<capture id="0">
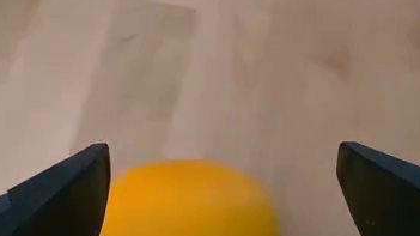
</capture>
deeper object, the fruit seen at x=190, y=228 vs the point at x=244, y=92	The point at x=244, y=92
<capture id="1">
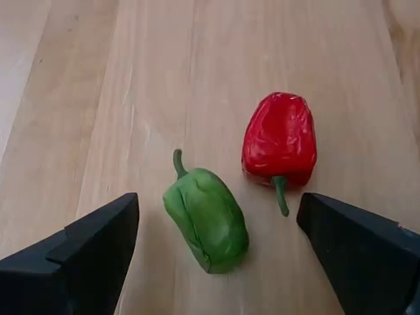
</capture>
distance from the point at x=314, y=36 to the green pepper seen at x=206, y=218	9.7 centimetres
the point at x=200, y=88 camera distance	12.7 centimetres
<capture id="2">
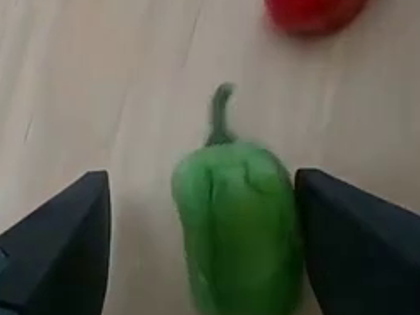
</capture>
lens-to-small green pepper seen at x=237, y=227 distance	10.3 centimetres
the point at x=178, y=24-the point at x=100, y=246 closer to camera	The point at x=100, y=246
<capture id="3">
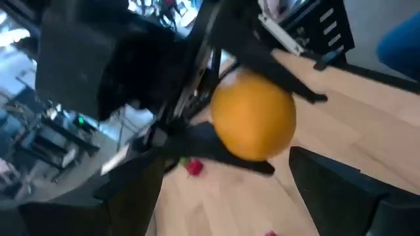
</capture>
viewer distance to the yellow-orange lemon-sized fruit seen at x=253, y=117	12.0 centimetres
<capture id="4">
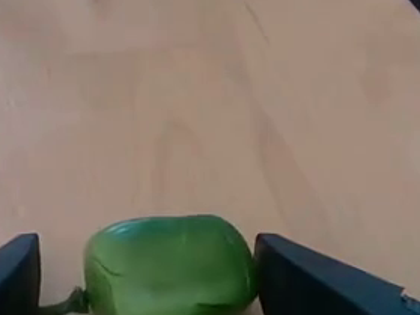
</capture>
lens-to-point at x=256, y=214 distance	13.5 centimetres
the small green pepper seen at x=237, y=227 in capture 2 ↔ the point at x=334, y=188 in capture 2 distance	1.9 centimetres
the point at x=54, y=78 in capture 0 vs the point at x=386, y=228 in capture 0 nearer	The point at x=386, y=228 in capture 0
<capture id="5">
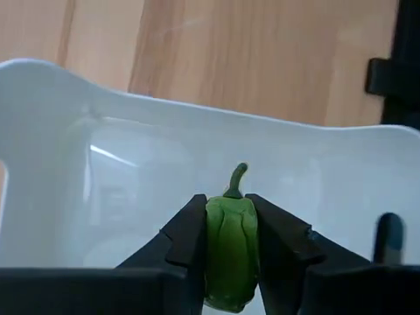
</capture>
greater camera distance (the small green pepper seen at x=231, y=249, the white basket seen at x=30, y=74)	The white basket
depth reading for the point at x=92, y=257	17.6 centimetres
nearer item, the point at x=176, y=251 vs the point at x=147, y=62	The point at x=176, y=251
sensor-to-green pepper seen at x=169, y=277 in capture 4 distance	9.5 centimetres
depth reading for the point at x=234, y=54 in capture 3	12.0 centimetres
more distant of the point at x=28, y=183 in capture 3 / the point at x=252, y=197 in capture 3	The point at x=28, y=183 in capture 3
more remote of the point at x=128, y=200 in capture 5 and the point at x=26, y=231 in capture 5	The point at x=128, y=200 in capture 5
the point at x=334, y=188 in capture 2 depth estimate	9.7 centimetres
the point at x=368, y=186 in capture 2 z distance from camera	12.2 centimetres
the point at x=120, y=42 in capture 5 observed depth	18.4 centimetres
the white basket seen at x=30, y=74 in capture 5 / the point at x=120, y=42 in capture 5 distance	9.0 centimetres
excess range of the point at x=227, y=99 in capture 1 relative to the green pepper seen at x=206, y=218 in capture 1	3.3 centimetres
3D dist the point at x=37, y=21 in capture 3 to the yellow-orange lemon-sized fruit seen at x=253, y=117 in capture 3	14.2 centimetres
